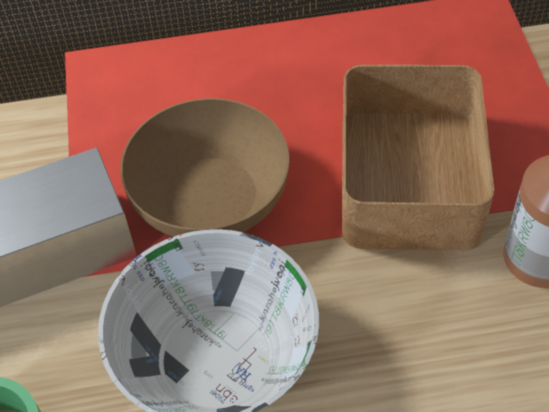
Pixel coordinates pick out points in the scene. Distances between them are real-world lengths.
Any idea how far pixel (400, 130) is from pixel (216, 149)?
186 millimeters
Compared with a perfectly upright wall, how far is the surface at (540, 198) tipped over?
35°
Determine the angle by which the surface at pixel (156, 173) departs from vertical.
49°
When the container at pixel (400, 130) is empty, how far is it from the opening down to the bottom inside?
68 millimeters
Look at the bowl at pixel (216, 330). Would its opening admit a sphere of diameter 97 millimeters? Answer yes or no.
Yes
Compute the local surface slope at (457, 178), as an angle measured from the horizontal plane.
0°
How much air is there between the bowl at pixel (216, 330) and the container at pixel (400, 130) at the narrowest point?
78 millimeters
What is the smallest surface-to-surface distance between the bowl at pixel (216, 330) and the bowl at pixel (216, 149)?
15 millimeters
